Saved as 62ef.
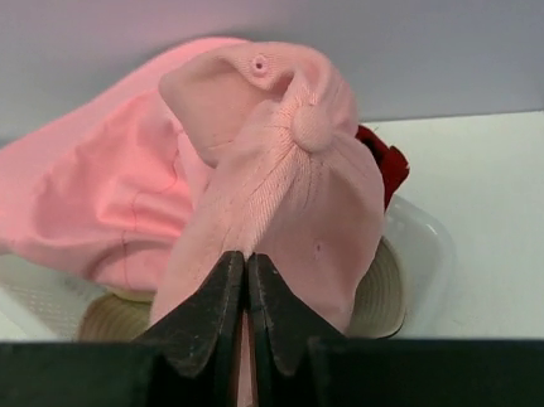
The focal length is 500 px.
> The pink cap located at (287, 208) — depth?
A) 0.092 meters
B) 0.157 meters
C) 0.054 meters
B
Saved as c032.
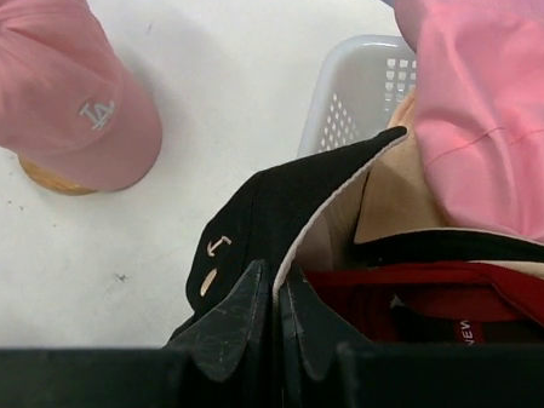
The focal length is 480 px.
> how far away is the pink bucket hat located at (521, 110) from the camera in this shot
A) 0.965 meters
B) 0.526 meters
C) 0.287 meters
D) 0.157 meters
C
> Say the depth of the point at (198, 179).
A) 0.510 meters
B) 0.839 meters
A
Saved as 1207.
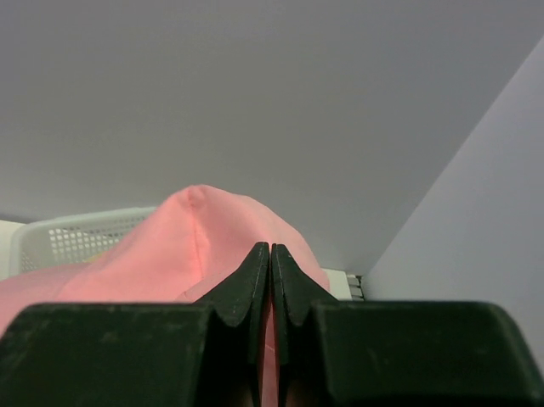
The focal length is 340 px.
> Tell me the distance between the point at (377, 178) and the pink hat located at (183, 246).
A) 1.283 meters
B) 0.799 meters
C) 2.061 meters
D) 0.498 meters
D
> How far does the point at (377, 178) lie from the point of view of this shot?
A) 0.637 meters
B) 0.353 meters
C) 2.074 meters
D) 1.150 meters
A
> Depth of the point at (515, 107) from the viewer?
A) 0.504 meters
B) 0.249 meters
A
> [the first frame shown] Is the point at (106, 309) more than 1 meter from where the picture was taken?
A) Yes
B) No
B
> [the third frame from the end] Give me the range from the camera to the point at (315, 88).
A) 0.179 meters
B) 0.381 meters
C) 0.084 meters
A
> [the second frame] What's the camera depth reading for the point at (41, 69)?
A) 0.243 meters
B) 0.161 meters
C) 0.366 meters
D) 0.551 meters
C
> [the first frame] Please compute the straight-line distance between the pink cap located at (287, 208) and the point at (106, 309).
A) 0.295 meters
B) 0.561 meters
A
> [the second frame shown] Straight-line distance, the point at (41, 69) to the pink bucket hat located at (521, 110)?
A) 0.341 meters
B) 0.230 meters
A
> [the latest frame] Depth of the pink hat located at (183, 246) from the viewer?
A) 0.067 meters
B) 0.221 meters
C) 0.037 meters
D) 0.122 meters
B
